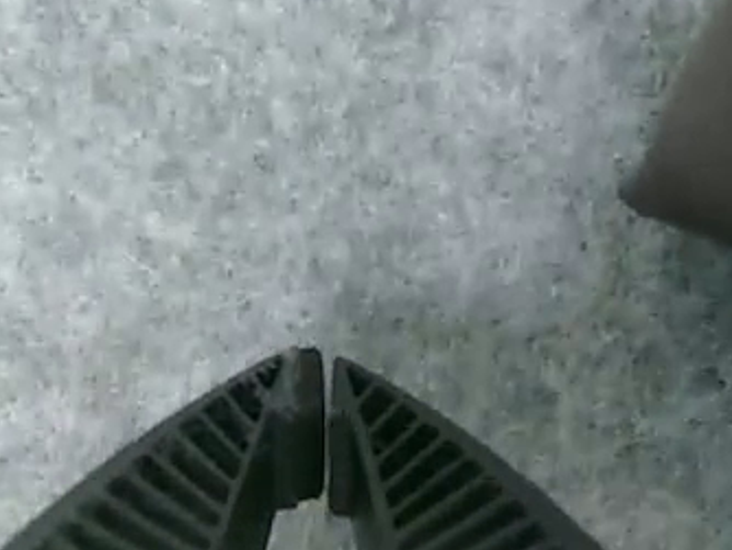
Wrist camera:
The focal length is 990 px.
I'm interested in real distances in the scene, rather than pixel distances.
Straight-line distance, point column 643, row 316 to point column 117, row 165? Round it. Reply in plain English.
Answer: Around 8 centimeters.
camera to point column 117, row 165 distance pls
Round it. Reply in plain English.
Answer: Roughly 15 centimeters.
What distance separates point column 132, row 134 from the camera? Round it. Reply in plain English.
Answer: Its depth is about 15 centimeters.
Estimate how far from the lens point column 695, row 452 is. Round it. Reply in plain English.
Answer: The depth is 15 centimeters.
What's the depth to point column 667, row 408? Round it. Reply in plain English.
Answer: 15 centimeters, roughly.
Tell me the distance between the camera and point column 465, row 207. Round it. Reply in plain English.
Answer: Somewhere near 15 centimeters.
